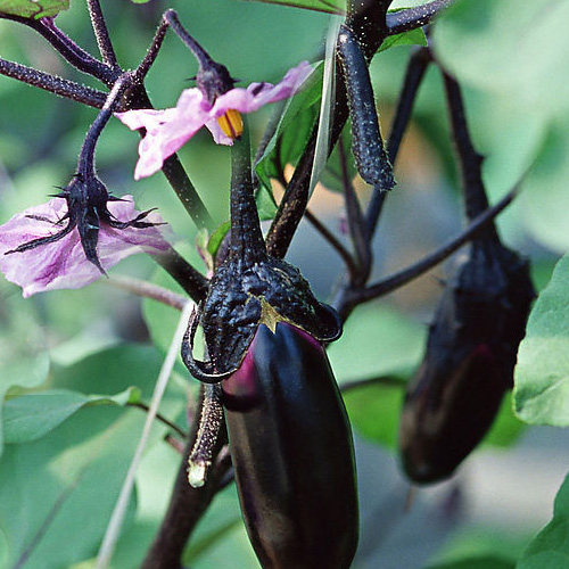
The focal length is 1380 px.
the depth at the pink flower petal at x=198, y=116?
318 millimetres
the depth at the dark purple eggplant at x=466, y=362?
472 millimetres
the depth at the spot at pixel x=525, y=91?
305 millimetres
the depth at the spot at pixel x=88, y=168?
329 millimetres
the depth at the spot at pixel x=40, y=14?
349 millimetres
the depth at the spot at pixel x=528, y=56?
308 millimetres
